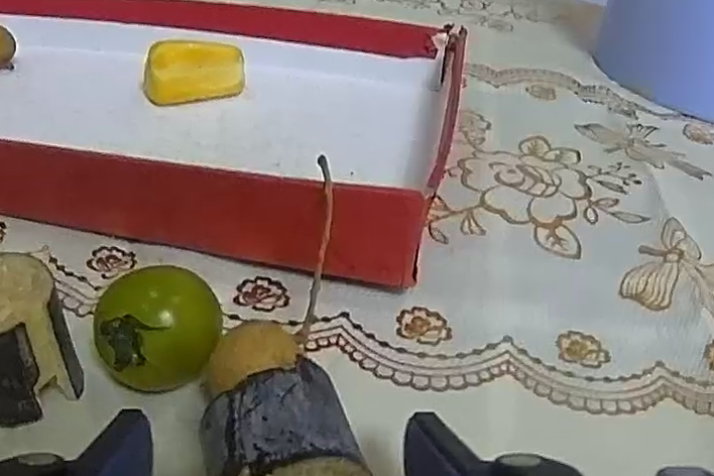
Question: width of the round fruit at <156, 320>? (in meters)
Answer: Around 0.033 meters

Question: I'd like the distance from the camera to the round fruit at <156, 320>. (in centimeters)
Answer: Around 18.7 centimeters

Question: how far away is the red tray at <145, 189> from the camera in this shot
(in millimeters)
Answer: Around 243 millimeters

